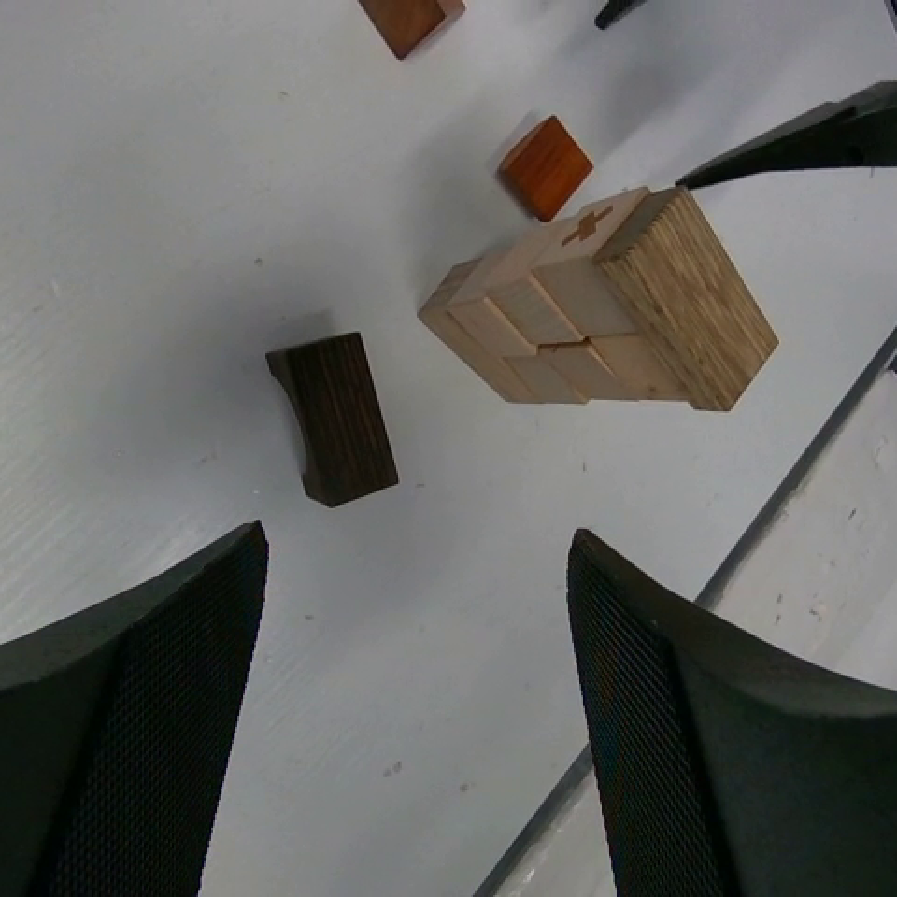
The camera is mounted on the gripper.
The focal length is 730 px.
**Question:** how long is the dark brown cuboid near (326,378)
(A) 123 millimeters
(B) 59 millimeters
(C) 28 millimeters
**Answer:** B

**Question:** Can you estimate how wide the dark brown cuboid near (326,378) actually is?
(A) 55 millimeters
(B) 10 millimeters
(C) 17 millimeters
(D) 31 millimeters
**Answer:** D

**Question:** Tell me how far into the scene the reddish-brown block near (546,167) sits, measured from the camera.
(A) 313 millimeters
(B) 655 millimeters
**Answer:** A

